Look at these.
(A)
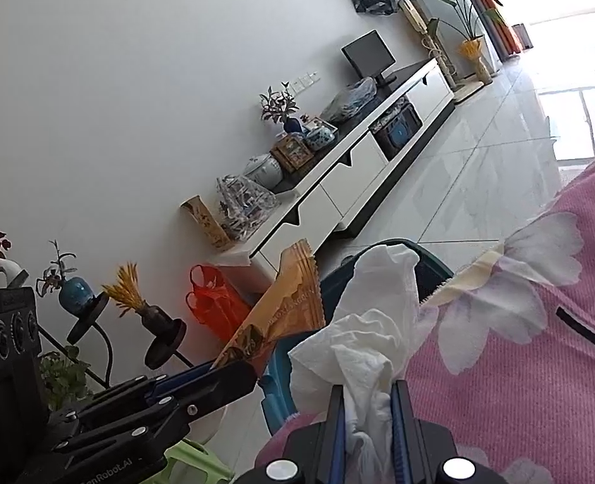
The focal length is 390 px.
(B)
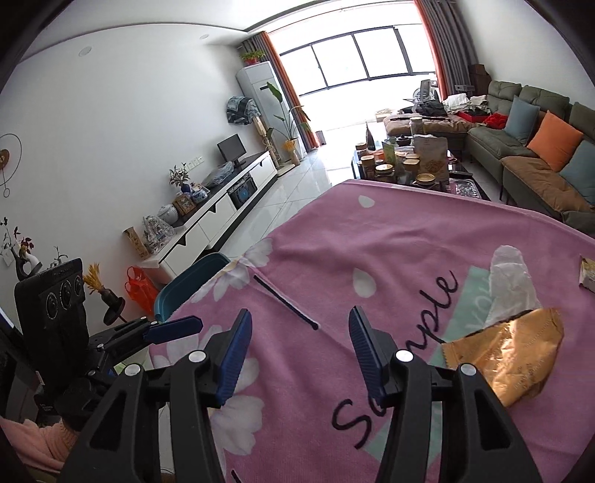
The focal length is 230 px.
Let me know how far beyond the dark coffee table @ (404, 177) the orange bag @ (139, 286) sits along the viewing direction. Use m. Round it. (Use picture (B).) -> About 0.4 m
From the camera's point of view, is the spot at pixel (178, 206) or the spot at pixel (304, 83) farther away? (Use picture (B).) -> The spot at pixel (304, 83)
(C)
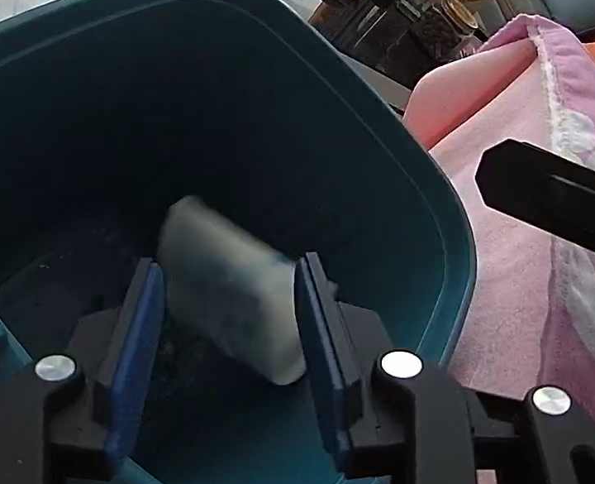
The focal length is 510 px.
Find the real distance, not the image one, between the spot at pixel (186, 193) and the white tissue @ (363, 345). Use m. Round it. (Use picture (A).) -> About 1.8 m
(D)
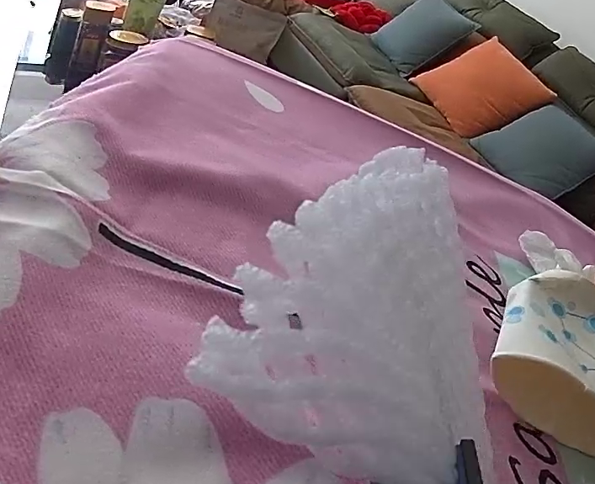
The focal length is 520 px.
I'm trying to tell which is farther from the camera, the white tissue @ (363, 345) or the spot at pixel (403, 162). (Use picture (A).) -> The spot at pixel (403, 162)
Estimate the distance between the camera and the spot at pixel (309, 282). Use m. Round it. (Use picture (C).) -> About 0.1 m
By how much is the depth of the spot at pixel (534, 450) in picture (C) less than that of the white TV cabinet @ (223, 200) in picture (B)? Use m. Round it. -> 1.9 m
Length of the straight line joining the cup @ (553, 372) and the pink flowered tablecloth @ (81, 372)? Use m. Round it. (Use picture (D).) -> About 0.2 m
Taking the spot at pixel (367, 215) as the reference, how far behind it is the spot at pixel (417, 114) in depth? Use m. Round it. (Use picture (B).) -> About 1.8 m
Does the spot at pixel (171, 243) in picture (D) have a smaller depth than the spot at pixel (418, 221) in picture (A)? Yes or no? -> Yes
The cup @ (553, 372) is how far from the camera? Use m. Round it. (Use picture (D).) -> About 0.2 m
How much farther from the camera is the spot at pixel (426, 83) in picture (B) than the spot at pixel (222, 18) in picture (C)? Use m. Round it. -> 1.9 m
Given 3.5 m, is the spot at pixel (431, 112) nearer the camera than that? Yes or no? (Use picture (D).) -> Yes
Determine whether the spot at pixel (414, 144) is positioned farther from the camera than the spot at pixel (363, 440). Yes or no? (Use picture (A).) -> Yes
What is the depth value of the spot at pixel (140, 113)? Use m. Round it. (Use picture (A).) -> About 1.7 m
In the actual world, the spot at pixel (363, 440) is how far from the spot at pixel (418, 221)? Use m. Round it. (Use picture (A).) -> About 1.7 m
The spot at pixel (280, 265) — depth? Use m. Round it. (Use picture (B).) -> About 0.3 m
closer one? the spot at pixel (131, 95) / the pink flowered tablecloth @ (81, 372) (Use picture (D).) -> The pink flowered tablecloth @ (81, 372)
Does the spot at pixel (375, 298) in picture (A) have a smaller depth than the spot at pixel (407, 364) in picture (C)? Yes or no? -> No
